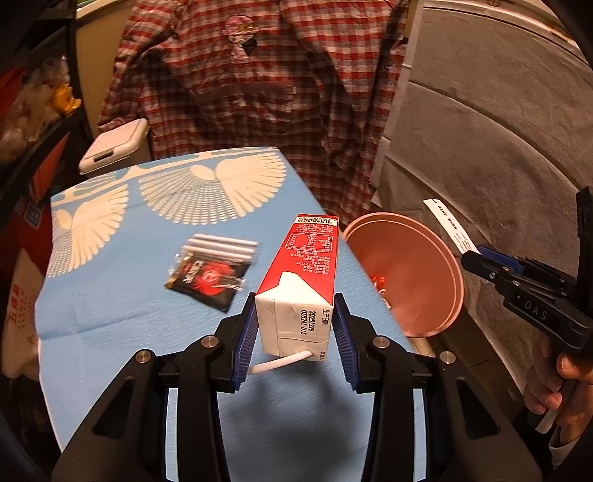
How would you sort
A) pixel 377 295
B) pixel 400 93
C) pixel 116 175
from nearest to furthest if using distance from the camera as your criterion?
pixel 377 295
pixel 116 175
pixel 400 93

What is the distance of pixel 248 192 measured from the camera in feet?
1.169

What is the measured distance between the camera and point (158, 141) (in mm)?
583

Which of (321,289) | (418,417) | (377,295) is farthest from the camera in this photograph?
(377,295)

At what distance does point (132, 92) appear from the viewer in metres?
0.437

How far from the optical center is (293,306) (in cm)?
9.9

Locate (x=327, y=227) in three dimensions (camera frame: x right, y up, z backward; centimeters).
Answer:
(2.2, 1.0, -16.8)

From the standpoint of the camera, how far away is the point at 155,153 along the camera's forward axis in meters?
0.603

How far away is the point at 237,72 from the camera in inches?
19.13

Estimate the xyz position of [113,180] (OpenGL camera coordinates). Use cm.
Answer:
(-34.2, 11.3, -31.1)

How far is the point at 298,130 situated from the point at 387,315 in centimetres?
55.7

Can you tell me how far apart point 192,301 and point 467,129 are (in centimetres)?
49.5

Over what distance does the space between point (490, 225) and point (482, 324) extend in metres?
0.197

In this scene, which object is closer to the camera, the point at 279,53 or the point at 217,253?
the point at 217,253

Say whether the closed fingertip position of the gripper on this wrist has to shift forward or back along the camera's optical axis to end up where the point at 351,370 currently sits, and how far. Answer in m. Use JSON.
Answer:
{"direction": "back", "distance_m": 0.062}

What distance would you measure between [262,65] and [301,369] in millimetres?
655

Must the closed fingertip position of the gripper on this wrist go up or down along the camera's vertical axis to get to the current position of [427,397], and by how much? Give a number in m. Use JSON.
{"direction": "down", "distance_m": 0.018}

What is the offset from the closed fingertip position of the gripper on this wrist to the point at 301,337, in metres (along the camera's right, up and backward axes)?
(0.003, -0.013, 0.025)

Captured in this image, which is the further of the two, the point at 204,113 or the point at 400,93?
the point at 204,113

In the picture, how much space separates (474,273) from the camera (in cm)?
15.5

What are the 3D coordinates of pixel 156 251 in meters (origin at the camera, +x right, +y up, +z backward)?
(-0.189, -0.014, -0.266)

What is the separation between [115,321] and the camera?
191 mm

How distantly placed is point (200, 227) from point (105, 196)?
0.713 feet

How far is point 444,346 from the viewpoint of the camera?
48.1cm

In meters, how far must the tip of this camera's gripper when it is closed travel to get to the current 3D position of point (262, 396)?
0.120

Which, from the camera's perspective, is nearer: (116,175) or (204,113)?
(116,175)

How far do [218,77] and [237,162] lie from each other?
1.147 feet
